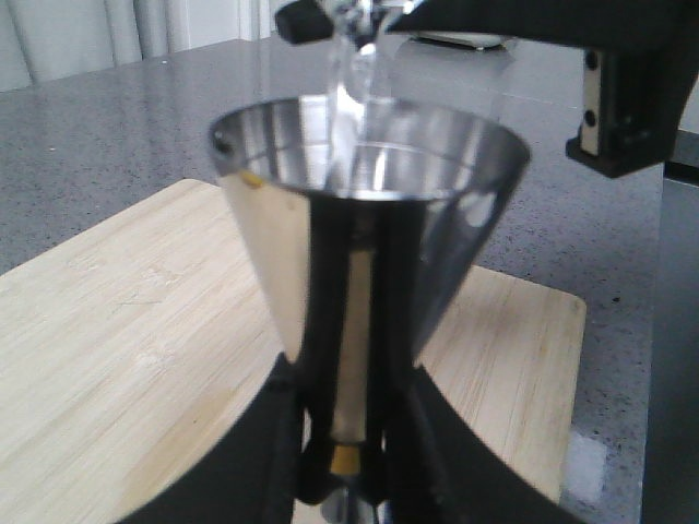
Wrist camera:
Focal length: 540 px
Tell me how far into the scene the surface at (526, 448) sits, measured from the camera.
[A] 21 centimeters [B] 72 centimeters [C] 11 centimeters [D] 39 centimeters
A
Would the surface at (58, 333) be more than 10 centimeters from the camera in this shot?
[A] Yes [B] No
A
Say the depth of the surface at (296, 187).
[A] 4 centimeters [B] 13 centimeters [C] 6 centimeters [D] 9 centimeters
C
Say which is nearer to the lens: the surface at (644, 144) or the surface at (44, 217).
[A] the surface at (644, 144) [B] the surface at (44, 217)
A
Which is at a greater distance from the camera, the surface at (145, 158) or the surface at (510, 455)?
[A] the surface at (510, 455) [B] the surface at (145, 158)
B
